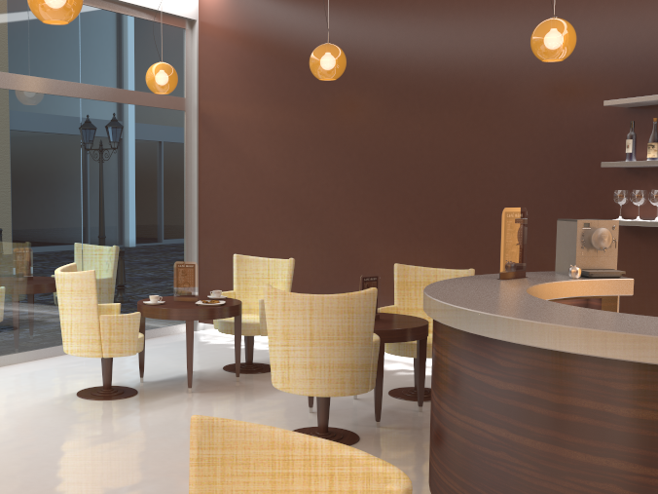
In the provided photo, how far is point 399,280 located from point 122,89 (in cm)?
366

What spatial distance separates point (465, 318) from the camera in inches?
148

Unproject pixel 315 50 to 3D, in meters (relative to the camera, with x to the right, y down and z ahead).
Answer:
(-0.11, -1.56, 6.92)

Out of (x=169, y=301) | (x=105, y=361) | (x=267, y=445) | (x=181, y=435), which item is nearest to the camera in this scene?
(x=267, y=445)

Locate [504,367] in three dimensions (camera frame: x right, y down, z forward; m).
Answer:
(0.72, 0.50, 3.61)

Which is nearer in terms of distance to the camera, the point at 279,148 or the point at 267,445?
the point at 267,445

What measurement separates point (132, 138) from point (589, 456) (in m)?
6.69

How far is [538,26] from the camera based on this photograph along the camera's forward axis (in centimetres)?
600

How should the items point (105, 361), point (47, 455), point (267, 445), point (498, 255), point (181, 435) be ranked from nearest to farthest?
point (267, 445) < point (47, 455) < point (181, 435) < point (105, 361) < point (498, 255)

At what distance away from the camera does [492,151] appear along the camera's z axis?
7648 mm

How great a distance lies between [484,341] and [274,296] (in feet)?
6.13

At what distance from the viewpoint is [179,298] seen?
7175mm

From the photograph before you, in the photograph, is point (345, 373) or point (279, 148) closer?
point (345, 373)

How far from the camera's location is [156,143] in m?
9.25

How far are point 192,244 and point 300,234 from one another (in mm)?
1483

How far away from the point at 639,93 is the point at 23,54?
5.21 metres

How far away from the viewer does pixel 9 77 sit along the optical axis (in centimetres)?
758

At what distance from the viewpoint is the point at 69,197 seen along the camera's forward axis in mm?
8235

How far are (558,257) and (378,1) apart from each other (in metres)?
3.86

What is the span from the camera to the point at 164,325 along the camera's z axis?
9.46 metres

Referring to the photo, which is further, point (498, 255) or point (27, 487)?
point (498, 255)

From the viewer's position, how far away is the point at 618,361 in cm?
322

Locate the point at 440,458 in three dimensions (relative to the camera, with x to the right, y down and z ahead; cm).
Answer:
(53, 101, 415)
